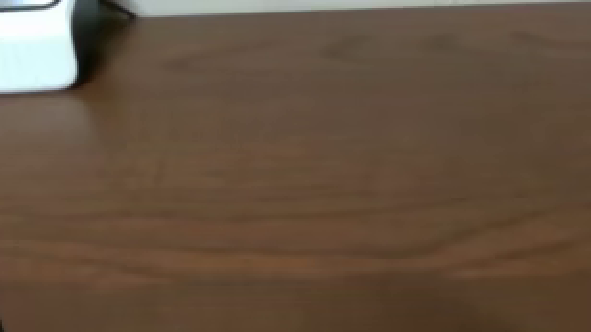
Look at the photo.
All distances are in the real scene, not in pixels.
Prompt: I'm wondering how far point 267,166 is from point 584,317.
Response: 20.0 cm

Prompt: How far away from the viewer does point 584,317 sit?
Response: 29.1 cm

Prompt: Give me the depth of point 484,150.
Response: 40.0 cm

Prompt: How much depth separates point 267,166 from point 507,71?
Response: 7.9 cm

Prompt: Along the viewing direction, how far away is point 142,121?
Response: 45.2 cm

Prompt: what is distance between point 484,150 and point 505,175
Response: 2.9 cm

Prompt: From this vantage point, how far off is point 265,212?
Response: 36.5 cm

